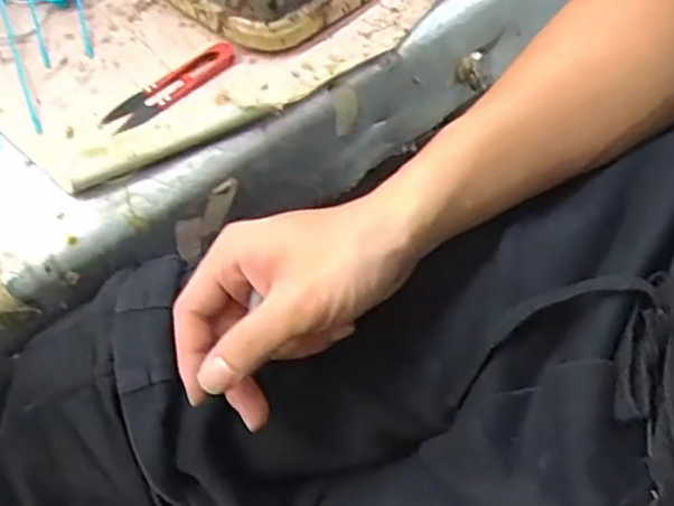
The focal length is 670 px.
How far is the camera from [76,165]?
405mm

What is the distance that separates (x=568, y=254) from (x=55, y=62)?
0.373m

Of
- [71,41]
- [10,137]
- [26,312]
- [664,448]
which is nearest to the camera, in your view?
[664,448]

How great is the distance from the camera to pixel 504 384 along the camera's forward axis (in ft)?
1.158

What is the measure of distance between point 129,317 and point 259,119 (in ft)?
0.509

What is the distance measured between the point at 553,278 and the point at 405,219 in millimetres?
88

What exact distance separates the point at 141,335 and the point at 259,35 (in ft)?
0.738

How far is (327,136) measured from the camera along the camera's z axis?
485 millimetres

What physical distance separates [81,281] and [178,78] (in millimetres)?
153

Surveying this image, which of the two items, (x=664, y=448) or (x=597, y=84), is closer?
(x=664, y=448)

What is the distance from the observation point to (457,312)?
37.2 cm

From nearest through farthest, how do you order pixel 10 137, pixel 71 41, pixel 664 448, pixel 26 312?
pixel 664 448 → pixel 26 312 → pixel 10 137 → pixel 71 41

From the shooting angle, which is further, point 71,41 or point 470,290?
point 71,41

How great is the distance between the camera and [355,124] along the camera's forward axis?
19.62 inches

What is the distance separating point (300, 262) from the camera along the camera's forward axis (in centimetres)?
31.3

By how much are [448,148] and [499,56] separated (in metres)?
0.262

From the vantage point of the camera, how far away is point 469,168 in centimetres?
34.4

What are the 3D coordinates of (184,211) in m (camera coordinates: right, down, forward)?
(-0.100, -0.027, 0.435)

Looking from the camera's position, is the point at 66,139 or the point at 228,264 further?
the point at 66,139

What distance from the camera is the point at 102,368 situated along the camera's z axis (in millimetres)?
364

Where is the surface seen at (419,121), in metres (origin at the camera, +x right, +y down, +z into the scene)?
(0.069, -0.111, 0.563)

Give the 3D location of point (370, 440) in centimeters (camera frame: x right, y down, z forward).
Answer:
(1.9, 10.6, 37.8)

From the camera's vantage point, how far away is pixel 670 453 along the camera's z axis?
0.299m
